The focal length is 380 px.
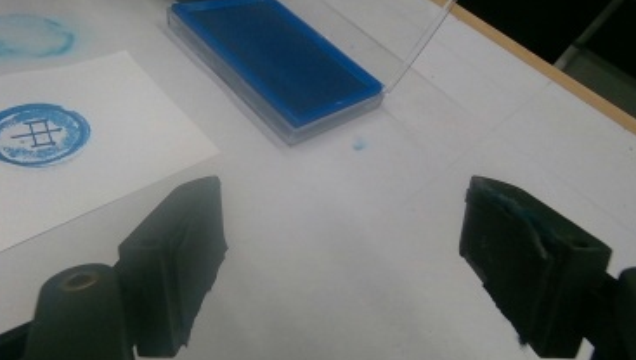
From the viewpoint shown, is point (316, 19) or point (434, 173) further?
point (316, 19)

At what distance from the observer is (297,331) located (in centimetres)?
15.3

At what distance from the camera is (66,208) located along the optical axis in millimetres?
159

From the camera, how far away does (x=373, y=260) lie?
186 millimetres

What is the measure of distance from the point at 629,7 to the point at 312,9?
1.470 m

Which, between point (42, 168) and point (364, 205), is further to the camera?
point (364, 205)

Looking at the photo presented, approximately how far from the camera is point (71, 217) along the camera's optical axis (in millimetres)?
158

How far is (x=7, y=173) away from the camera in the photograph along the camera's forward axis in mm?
162

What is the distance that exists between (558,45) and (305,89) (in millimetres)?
1611

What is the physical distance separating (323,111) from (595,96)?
384 mm

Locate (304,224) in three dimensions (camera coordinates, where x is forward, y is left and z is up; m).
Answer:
(0.189, 0.007, -0.022)

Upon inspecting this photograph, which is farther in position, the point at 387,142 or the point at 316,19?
the point at 316,19

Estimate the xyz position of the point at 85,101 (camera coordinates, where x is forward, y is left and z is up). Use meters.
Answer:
(0.201, 0.125, 0.042)

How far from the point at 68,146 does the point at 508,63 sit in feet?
1.277

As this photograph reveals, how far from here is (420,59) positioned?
33.9 centimetres

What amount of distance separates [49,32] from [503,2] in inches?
69.26

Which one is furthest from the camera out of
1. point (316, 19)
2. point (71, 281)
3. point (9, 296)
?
point (316, 19)

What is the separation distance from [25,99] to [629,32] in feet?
5.655

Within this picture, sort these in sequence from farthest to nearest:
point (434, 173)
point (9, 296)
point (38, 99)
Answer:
point (434, 173)
point (38, 99)
point (9, 296)

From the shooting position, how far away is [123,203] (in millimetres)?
169

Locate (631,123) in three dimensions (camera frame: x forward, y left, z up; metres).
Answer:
(0.413, -0.341, 0.061)

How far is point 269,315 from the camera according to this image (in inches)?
6.06

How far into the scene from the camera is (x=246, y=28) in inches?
10.44
